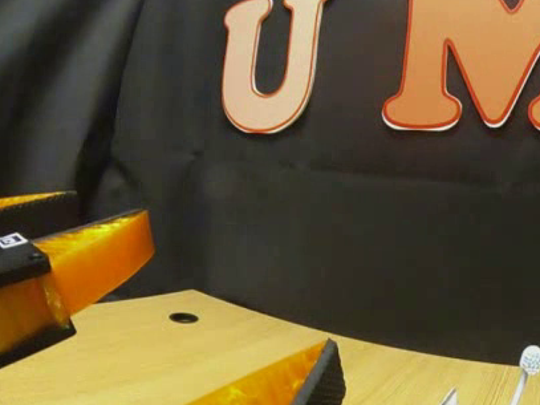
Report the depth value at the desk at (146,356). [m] 0.574 meters
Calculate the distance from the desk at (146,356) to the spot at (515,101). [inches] 25.5 inches
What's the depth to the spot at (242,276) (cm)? 85.6 centimeters
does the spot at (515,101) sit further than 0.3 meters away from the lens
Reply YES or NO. YES
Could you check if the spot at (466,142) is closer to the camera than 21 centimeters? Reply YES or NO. NO
